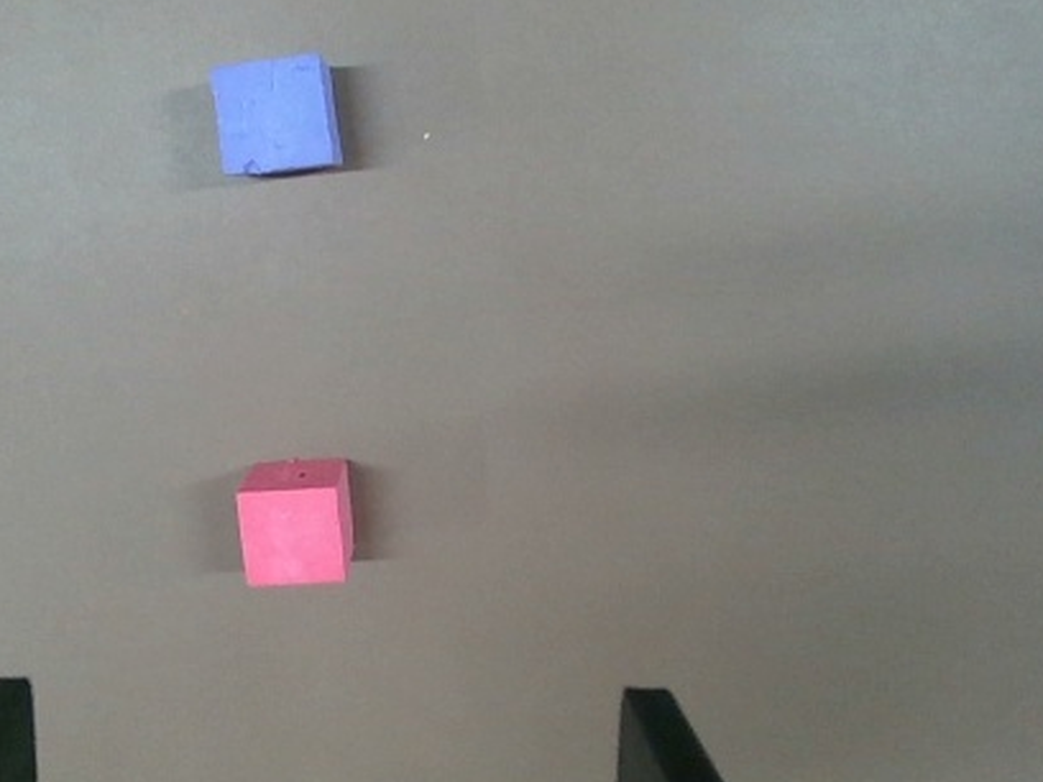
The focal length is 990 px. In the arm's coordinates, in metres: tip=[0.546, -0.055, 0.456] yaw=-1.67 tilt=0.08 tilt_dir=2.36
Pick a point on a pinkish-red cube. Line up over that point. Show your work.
Pinkish-red cube: pixel (295, 525)
Where the gripper would land: (410, 360)
Gap right in the image: about -0.067 m
Gap up in the image: about -0.090 m
Image right, in the arm's axes = (cos(yaw), sin(yaw)) = (cos(-1.67), sin(-1.67)) = (-0.099, -0.995)
Image up, in the arm's axes = (-sin(yaw), cos(yaw)) = (0.995, -0.099)
Move = gap right * image right + gap up * image up = -0.067 * (-0.099, -0.995) + (-0.090) * (0.995, -0.099) = (-0.083, 0.076) m
Target = tip + move = (0.546, -0.055) + (-0.083, 0.076) = (0.463, 0.021) m
Length of the move = sqrt((-0.083)^2 + 0.076^2) = 0.113 m
Lined up before the move (within 0.02 m)? 0.113 >= 0.02, so no
